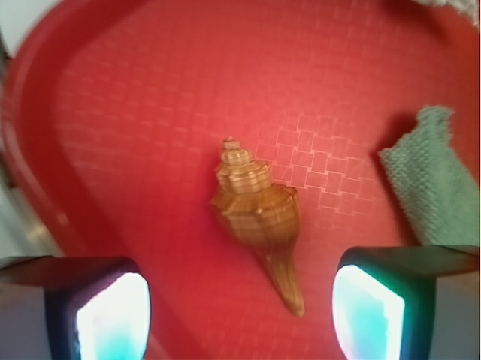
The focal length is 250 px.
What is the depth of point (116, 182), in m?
0.114
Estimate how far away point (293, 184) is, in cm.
11.7
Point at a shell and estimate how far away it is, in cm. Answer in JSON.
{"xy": [259, 217], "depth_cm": 9.2}
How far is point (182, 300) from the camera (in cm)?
11.7
